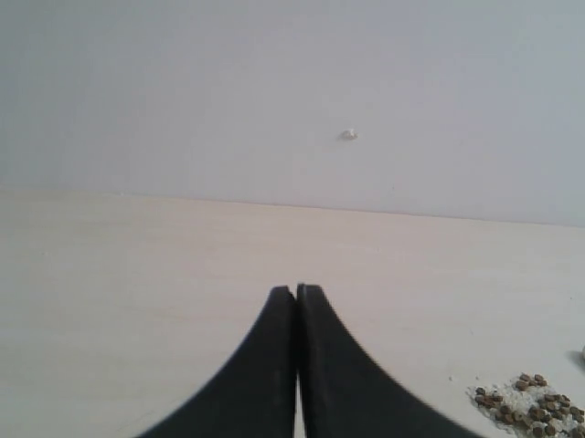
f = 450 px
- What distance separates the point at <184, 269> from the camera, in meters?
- 0.505m.
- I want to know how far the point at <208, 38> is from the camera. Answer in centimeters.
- 59.4cm.
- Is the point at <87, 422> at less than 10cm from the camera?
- No.
